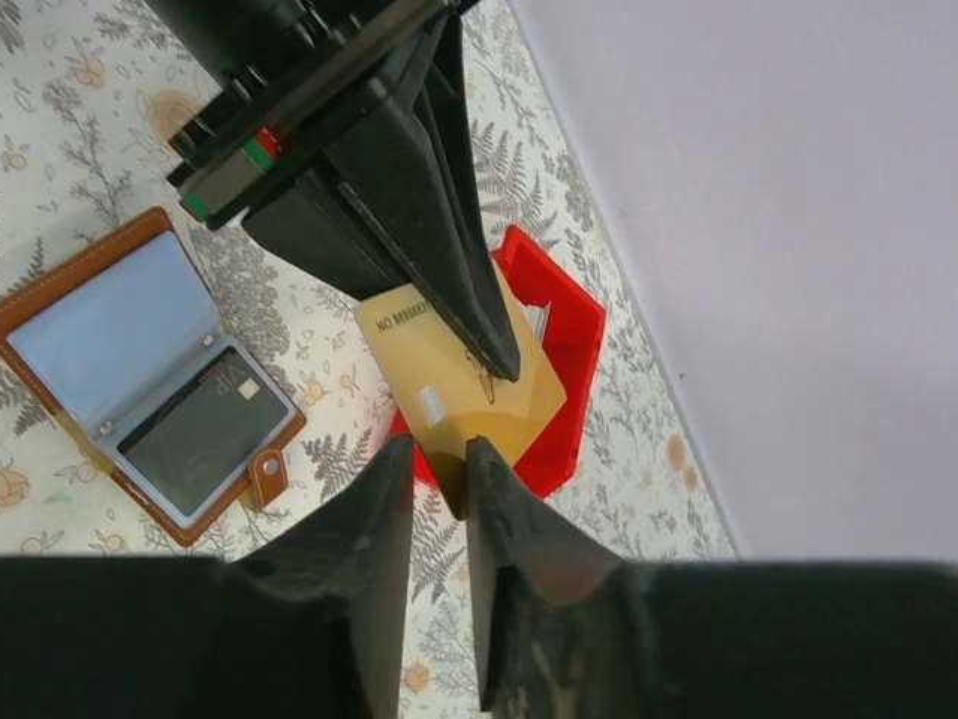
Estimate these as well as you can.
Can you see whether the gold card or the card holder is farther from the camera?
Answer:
The card holder.
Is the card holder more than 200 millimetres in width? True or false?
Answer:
False.
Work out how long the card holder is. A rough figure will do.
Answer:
150 millimetres.
